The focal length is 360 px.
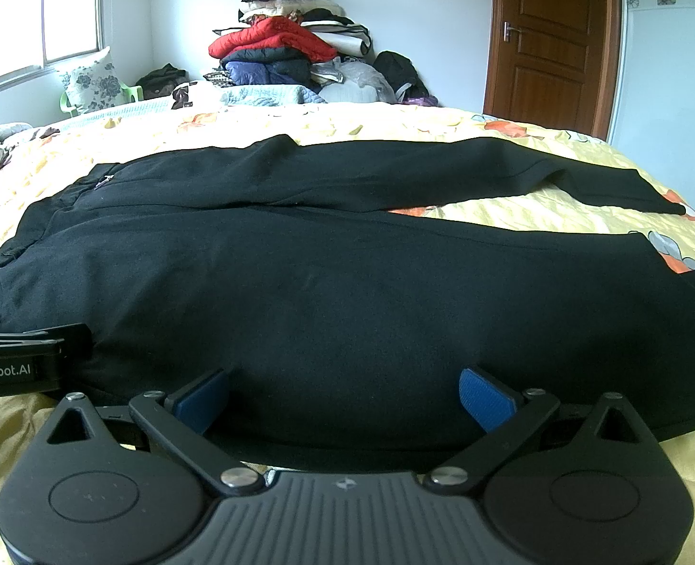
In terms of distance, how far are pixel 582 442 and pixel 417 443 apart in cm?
7.4

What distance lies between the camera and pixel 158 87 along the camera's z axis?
2.184 meters

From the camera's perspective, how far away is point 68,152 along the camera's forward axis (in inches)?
20.87

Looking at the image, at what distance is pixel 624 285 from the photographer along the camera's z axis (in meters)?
0.181

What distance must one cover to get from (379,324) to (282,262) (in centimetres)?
7.5

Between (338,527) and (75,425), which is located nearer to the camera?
(338,527)

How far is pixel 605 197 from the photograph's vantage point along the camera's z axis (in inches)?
12.47

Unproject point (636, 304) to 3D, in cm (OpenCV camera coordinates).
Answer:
(17.9, 1.3, 16.8)

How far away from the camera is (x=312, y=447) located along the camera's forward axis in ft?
0.405

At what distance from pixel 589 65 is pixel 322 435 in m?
2.850

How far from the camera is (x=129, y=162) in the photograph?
0.399 m

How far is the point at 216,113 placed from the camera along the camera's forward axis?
644 mm

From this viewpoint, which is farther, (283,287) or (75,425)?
(283,287)

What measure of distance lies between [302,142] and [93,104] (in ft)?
7.155

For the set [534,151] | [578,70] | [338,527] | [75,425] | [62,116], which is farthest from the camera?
[578,70]

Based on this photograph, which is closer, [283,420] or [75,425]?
[75,425]

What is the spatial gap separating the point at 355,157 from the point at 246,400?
0.923 feet

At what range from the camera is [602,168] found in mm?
374

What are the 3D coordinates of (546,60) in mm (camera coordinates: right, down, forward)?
(1366, -1528, 1828)

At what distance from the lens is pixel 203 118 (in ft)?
2.007

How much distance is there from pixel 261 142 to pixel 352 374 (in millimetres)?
347

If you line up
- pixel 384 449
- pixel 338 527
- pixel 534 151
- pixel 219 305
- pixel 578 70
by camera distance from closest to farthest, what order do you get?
pixel 338 527 → pixel 384 449 → pixel 219 305 → pixel 534 151 → pixel 578 70

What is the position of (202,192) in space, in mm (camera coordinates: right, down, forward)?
(-126, -78, 286)
